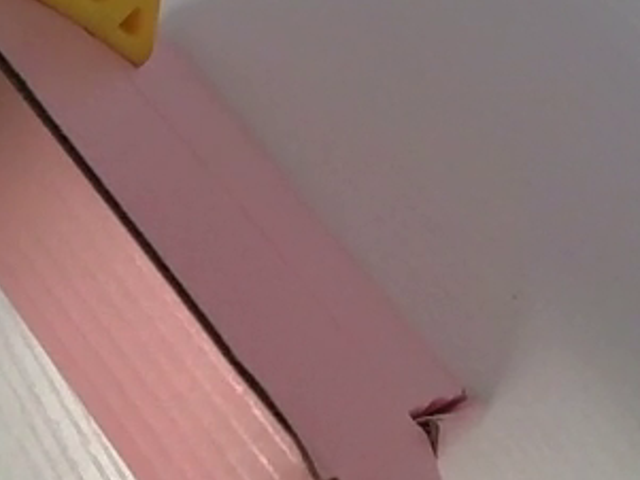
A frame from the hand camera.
point 568,357 depth estimate (centimeters): 20.2
closest between point 277,7 and point 105,355: point 105,355
point 422,175 / point 105,355 distance (centimeters): 12.6
point 268,39 z-depth (centimeters): 24.2
depth of point 500,230 (centimeters): 21.3
point 485,417 depth value (centimeters): 20.3
camera-to-point 422,175 distance (centimeters): 22.1
